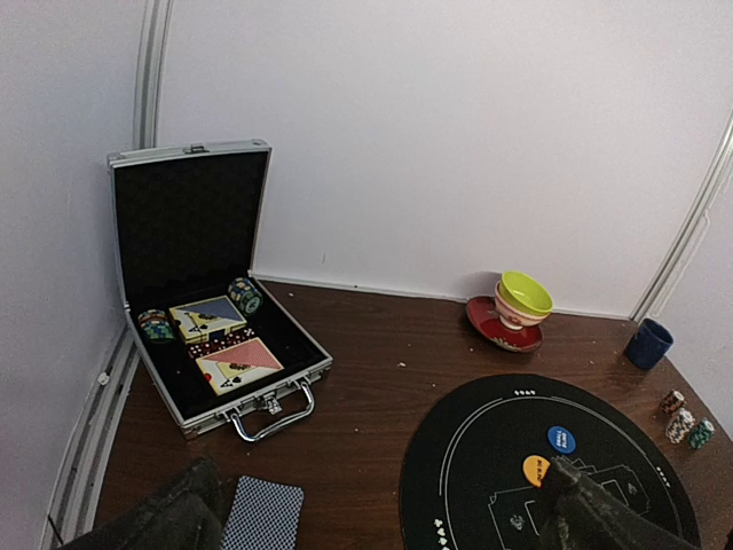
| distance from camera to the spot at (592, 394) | 59 centimetres |
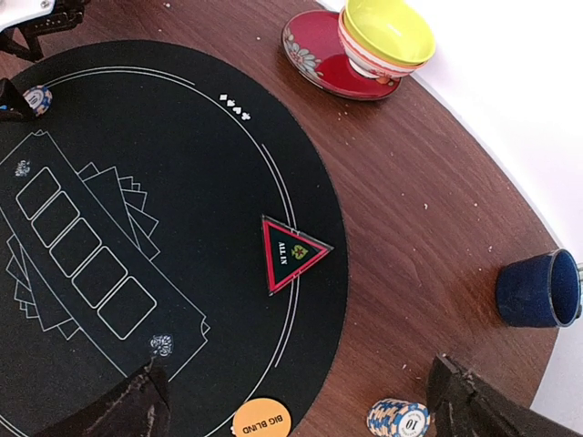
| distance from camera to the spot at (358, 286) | 28 centimetres |
